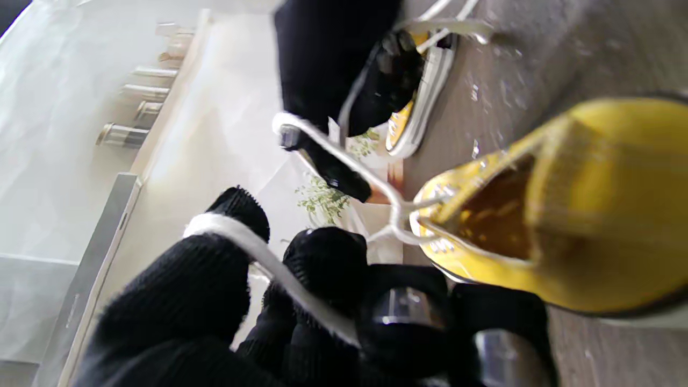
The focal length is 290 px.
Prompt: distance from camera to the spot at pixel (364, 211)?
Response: 55.2 centimetres

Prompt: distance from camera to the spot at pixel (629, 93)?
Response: 10.6 centimetres

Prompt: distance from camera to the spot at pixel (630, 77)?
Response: 10.6 centimetres

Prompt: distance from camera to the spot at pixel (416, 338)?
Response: 6.1 centimetres

